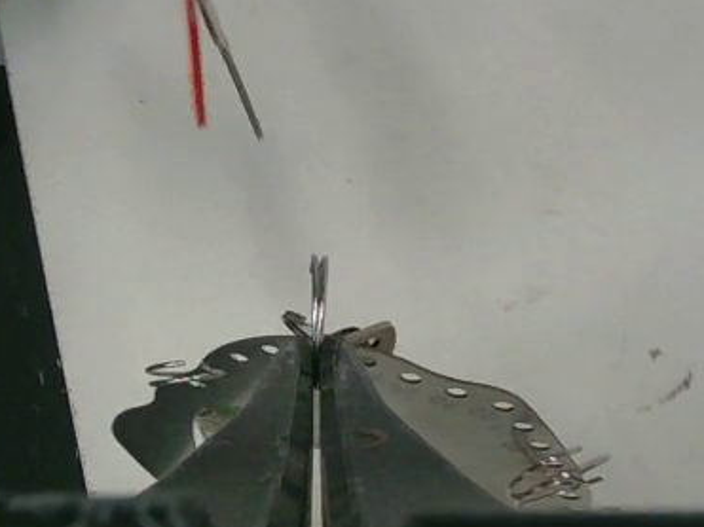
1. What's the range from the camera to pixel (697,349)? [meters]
Roughly 0.33 m.
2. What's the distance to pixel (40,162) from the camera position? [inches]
Roughly 17 in.
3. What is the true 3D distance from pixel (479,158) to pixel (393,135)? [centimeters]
Roughly 4 cm.
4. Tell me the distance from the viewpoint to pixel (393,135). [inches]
Roughly 16 in.
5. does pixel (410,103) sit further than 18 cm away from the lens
Yes.
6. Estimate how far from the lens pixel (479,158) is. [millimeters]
Roughly 390 mm.
